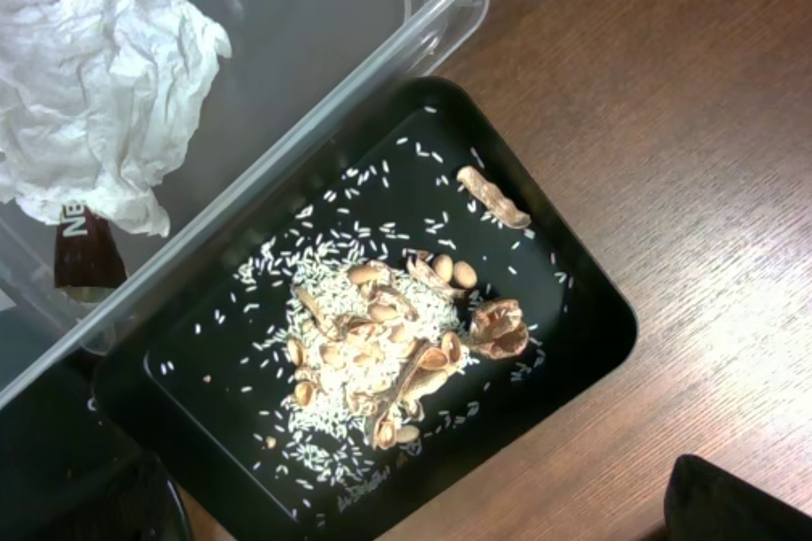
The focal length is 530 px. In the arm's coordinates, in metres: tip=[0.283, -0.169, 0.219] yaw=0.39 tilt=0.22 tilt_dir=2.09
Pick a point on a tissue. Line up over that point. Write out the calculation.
Tissue: at (74, 74)
Going straight down, the gripper lands at: (425, 268)
Gap right in the picture ≈ -0.162 m
Gap up in the picture ≈ 0.100 m
Picture right, in the arm's axes = (cos(yaw), sin(yaw)) = (cos(0.39), sin(0.39)) = (0.925, 0.380)
Picture up, in the arm's axes = (-sin(yaw), cos(yaw)) = (-0.380, 0.925)
Move = gap right × picture right + gap up × picture up = -0.162 × (0.925, 0.380) + 0.100 × (-0.380, 0.925) = (-0.188, 0.031) m
Target = tip + move = (0.283, -0.169) + (-0.188, 0.031) = (0.095, -0.138) m
Length of the move = √((-0.188)² + 0.031²) = 0.191 m
Lined up before moving (within 0.02 m)? 0.191 ≥ 0.02, so no
